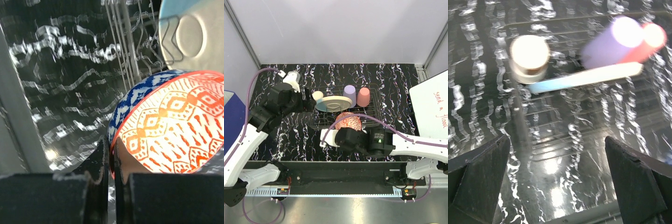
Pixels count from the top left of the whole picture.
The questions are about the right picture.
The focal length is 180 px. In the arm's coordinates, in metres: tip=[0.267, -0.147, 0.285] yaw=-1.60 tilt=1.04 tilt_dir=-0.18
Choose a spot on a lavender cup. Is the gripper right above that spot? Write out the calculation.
Lavender cup: pixel (616, 42)
Spot straight below the gripper: (528, 140)
Offset right in the picture ≈ 0.140 m
Offset up in the picture ≈ 0.181 m
Picture right, in the arm's axes = (cos(yaw), sin(yaw)) = (cos(-1.60), sin(-1.60)) = (-0.029, -1.000)
Picture up, in the arm's axes = (-sin(yaw), cos(yaw)) = (1.000, -0.029)
Move = offset right · picture right + offset up · picture up = 0.140 · (-0.029, -1.000) + 0.181 · (1.000, -0.029) = (0.177, -0.145) m
Target = tip + move = (0.267, -0.147) + (0.177, -0.145) = (0.444, -0.292) m
Distance to move = √(0.177² + (-0.145)²) = 0.229 m
Lined up (within 0.02 m)? 0.229 ≥ 0.02, so no
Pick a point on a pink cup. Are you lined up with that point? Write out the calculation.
Pink cup: pixel (651, 39)
Spot straight below the gripper: (528, 140)
Offset right in the picture ≈ 0.231 m
Offset up in the picture ≈ 0.209 m
Picture right, in the arm's axes = (cos(yaw), sin(yaw)) = (cos(-1.60), sin(-1.60)) = (-0.029, -1.000)
Picture up, in the arm's axes = (-sin(yaw), cos(yaw)) = (1.000, -0.029)
Move = offset right · picture right + offset up · picture up = 0.231 · (-0.029, -1.000) + 0.209 · (1.000, -0.029) = (0.202, -0.237) m
Target = tip + move = (0.267, -0.147) + (0.202, -0.237) = (0.469, -0.384) m
Distance to move = √(0.202² + (-0.237)²) = 0.311 m
Lined up (within 0.02 m)? 0.311 ≥ 0.02, so no
